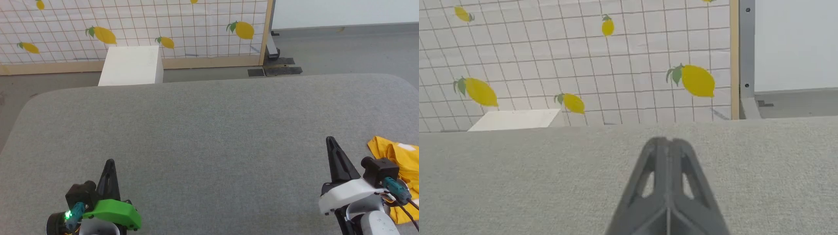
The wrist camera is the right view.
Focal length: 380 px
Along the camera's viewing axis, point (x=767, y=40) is 105.1cm out.
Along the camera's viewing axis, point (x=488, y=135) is 49.7cm out.
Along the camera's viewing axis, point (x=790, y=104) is 115.4cm out.
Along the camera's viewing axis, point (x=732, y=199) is 31.3cm out.
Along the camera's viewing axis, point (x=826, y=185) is 31.2cm out.
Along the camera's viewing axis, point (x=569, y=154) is 41.7cm out.
